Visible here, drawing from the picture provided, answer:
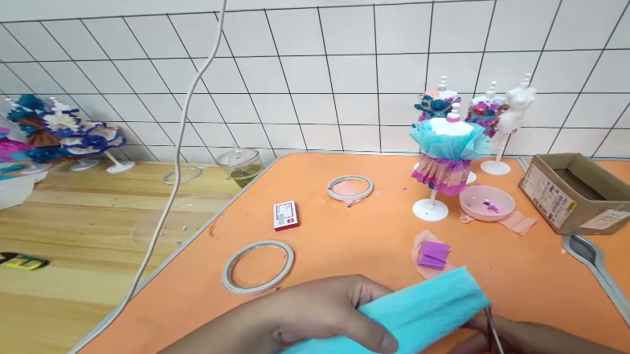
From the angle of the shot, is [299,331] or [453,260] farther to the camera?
[453,260]

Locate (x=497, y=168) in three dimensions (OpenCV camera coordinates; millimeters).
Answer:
(404, -21, 480)

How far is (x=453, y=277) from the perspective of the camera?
0.699 feet

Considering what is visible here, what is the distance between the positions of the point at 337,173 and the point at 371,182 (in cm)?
9.2

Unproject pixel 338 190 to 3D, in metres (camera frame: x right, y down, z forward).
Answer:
(0.051, 0.035, 0.523)

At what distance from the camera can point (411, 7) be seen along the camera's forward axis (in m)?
0.360

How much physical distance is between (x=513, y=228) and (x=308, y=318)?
34.5cm

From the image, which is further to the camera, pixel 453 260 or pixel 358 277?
pixel 453 260

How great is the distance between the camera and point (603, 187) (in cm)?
29.3

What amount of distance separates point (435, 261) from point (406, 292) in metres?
0.147

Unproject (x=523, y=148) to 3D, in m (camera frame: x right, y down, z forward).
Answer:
(0.488, -0.083, 0.488)

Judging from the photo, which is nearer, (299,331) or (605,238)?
(299,331)

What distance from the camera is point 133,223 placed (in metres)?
0.646

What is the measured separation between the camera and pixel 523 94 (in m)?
0.336

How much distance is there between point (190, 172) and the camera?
812 millimetres

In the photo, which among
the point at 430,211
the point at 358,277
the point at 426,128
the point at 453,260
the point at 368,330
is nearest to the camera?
the point at 368,330

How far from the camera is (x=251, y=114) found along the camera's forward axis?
668mm

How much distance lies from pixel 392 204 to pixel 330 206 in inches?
4.58

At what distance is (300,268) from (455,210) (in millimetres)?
277

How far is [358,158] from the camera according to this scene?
650 millimetres

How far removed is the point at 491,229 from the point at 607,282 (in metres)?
0.153

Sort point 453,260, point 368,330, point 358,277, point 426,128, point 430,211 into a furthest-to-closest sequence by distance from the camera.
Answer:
point 430,211 > point 453,260 > point 426,128 > point 358,277 > point 368,330

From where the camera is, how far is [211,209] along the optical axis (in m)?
0.623
